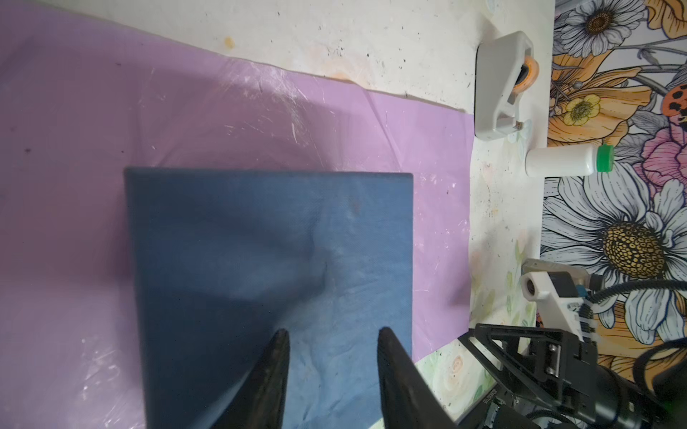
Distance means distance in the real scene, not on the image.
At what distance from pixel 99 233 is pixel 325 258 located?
0.373 ft

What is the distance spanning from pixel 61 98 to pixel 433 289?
0.34 m

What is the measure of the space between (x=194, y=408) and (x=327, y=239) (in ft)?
0.23

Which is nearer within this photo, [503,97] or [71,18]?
[71,18]

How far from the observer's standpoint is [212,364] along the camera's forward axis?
84mm

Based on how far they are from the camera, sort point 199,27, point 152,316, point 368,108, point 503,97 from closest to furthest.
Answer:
point 152,316 → point 199,27 → point 368,108 → point 503,97

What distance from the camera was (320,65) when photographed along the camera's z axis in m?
0.19

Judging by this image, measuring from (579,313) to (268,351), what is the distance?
368 millimetres

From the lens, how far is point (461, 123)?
0.31 meters

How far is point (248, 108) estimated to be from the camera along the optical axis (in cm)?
15.8

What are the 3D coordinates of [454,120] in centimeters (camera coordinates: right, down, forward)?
(15.2, -10.2, 30.6)

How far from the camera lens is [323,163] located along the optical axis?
0.639 feet

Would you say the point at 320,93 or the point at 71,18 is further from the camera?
the point at 320,93

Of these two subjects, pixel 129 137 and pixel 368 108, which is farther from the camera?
pixel 368 108

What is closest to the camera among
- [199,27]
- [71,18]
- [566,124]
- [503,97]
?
[71,18]

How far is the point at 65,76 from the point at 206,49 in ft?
0.22

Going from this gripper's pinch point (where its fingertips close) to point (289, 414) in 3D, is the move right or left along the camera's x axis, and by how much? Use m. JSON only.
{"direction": "left", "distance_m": 0.019}

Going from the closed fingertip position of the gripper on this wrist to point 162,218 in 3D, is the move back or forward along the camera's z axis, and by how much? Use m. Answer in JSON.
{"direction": "back", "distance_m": 0.020}

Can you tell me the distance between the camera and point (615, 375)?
252 mm

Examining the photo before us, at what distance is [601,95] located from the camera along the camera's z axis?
514 mm

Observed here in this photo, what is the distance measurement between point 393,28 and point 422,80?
6.0 cm

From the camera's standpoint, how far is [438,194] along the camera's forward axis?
29.2 centimetres

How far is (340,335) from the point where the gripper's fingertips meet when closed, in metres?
0.02

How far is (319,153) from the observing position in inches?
7.54

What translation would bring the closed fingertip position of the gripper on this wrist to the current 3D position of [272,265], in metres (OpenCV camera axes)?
(-0.024, -0.029, 0.001)

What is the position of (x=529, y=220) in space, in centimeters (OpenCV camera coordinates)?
(39.6, 2.7, 49.0)

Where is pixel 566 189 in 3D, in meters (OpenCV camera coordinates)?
(0.541, -0.036, 0.561)
